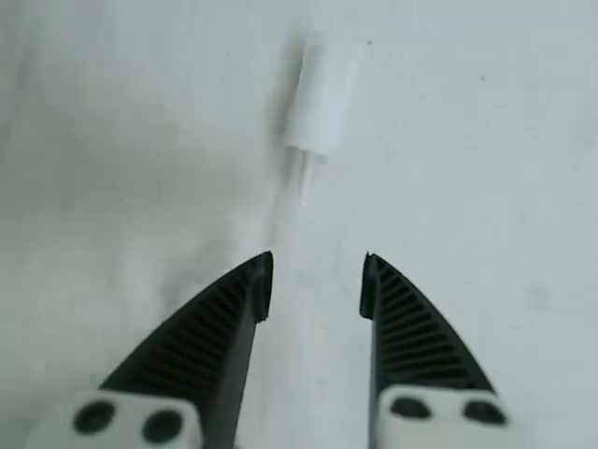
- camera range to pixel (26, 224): 7.2 in
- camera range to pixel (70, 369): 7.7 in
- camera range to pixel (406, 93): 6.9 in
